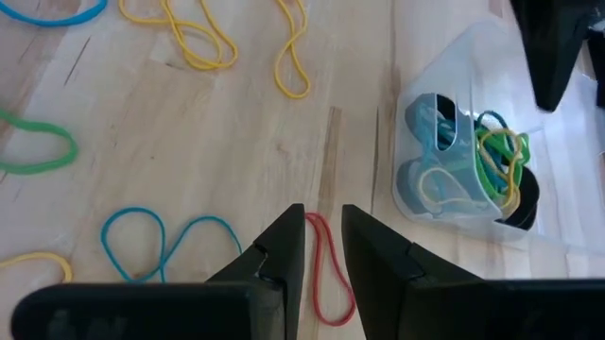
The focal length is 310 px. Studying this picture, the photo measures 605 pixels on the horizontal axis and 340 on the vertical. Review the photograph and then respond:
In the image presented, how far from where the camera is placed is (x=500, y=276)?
0.264 metres

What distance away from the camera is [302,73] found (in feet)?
0.789

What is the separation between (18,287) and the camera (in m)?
0.144

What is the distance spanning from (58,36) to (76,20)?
0.015 meters

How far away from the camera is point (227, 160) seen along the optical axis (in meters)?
0.200

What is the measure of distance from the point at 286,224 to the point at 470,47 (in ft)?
0.620

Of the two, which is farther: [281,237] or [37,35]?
[37,35]

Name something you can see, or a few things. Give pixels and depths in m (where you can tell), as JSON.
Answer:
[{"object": "bin", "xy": [415, 204], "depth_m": 0.231}, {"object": "red band", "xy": [325, 274]}]

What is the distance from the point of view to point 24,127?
0.162m

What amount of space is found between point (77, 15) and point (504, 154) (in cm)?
32.8

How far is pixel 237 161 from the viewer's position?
202 millimetres

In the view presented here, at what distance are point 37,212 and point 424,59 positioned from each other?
322 millimetres

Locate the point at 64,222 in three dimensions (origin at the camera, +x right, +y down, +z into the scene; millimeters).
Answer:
(-122, 28, 158)

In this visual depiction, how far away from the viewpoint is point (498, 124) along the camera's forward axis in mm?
319

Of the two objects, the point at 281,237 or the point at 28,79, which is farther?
the point at 28,79

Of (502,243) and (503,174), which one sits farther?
(502,243)

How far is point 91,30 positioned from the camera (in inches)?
7.41

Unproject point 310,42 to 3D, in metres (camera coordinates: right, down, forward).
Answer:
(0.008, -0.103, 0.252)
